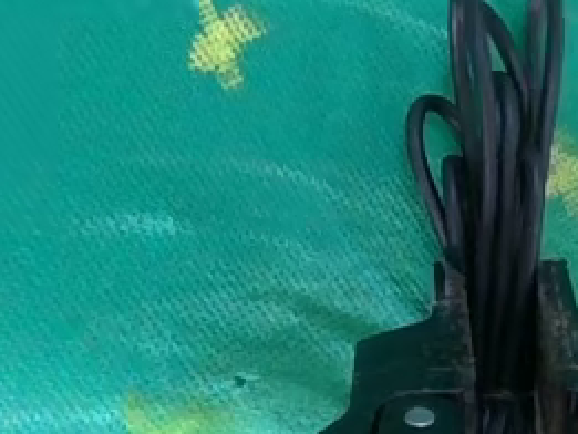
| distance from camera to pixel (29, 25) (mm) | 166 |
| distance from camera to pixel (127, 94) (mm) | 168 |
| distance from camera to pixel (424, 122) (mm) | 173 |
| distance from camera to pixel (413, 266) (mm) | 173 |
